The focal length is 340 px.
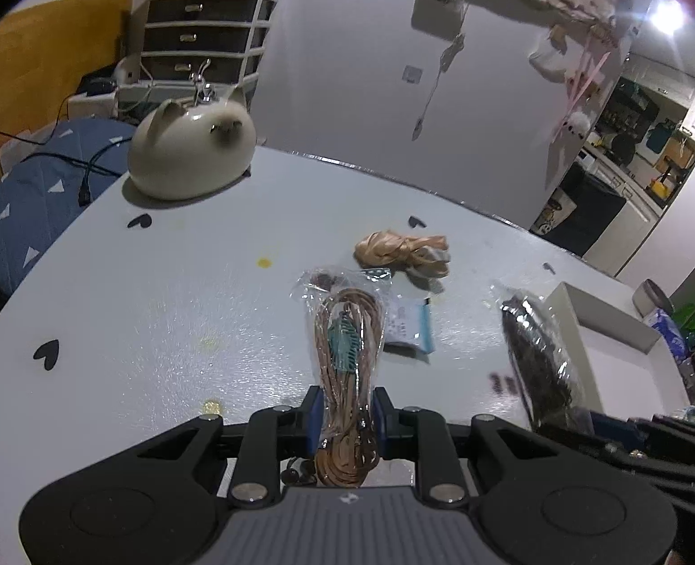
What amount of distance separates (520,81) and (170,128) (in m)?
1.042

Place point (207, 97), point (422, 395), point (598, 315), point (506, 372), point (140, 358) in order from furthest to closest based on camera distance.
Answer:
1. point (598, 315)
2. point (207, 97)
3. point (506, 372)
4. point (422, 395)
5. point (140, 358)

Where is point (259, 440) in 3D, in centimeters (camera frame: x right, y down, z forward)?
(-2.2, 3.9, 7.5)

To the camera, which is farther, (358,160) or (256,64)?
(358,160)

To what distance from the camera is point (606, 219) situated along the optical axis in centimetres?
116.4

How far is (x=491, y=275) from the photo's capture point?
425 millimetres

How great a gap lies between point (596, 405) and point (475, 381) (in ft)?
0.459

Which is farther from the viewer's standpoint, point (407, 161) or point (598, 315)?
point (407, 161)

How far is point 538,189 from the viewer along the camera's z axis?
1.098m

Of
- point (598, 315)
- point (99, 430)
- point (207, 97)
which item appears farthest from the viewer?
point (598, 315)

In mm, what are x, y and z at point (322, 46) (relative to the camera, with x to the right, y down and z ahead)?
(-77, -745, 861)

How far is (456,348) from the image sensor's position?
0.314 m

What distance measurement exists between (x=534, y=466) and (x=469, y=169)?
1.192m

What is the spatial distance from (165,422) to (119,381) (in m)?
0.051

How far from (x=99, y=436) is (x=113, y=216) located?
25.8cm

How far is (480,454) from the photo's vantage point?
0.076m

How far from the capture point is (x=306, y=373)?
0.829ft

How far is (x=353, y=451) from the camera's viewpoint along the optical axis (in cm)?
12.5

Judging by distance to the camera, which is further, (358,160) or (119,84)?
(358,160)

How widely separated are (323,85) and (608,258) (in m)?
2.096

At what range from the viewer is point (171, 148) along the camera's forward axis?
310 millimetres

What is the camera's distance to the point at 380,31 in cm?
81.1

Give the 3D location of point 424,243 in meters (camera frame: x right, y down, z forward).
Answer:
(0.084, -0.044, 0.360)
